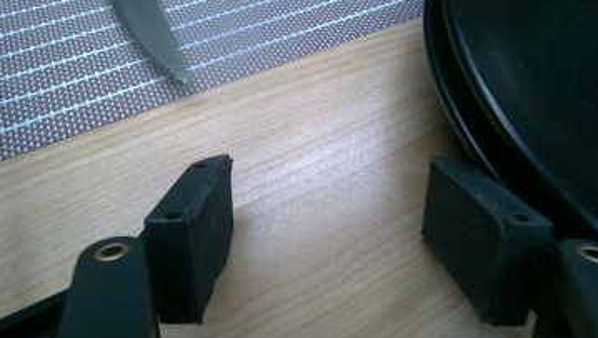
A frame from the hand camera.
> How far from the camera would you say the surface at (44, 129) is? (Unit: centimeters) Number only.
12.1
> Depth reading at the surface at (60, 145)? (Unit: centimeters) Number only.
11.8
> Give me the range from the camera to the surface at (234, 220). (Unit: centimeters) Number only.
10.8
